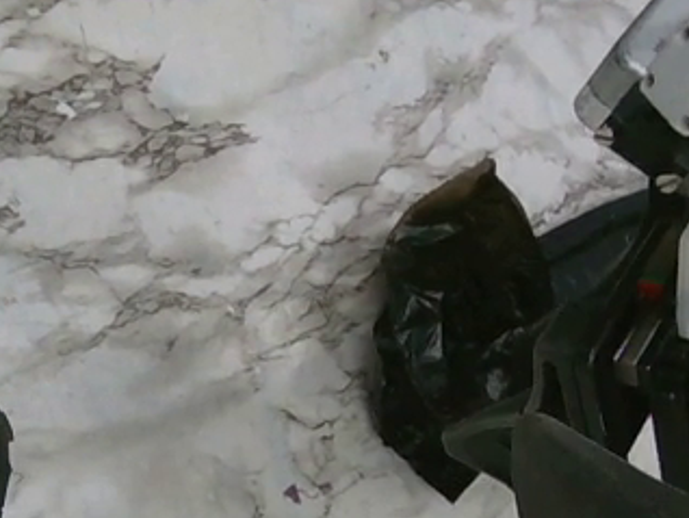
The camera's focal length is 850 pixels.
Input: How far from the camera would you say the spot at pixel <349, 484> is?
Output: About 38.9 centimeters.
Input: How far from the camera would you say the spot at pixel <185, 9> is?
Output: About 42.1 centimeters.
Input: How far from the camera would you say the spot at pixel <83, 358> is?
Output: About 34.2 centimeters.
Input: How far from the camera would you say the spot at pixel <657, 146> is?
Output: About 21.0 centimeters.
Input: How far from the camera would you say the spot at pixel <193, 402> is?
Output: About 36.2 centimeters.
